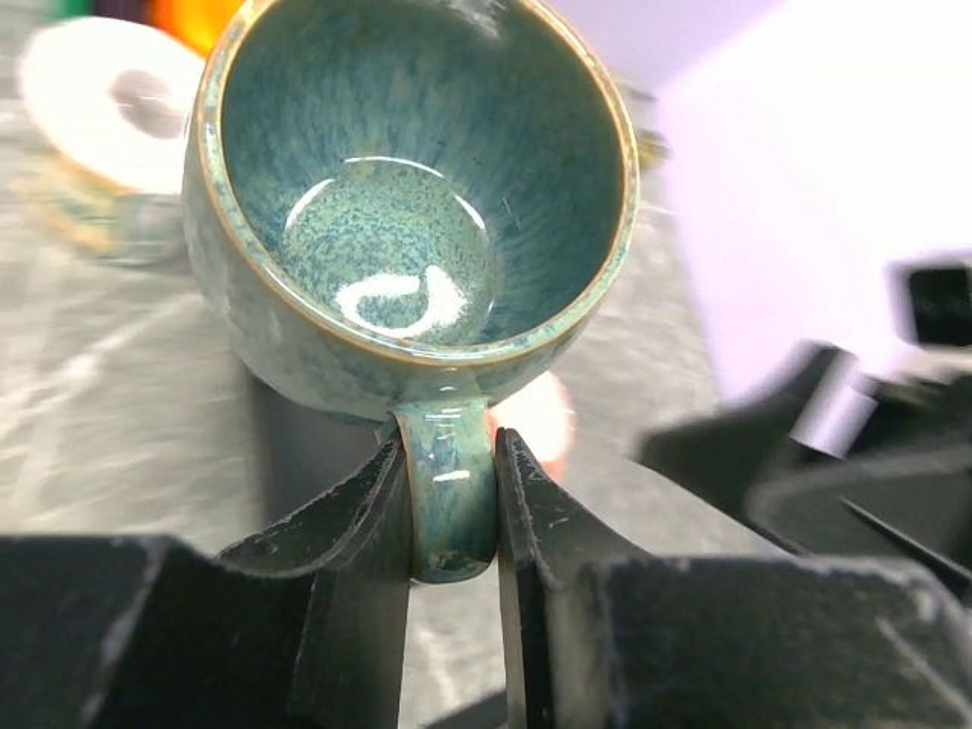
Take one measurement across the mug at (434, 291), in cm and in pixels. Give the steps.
True size ≈ 8.9 cm
Edges: (202, 291), (603, 291)
Size in the image = 603 − 202 = 401 px
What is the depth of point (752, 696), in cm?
3.0
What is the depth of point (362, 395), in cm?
13.1
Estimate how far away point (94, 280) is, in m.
0.36
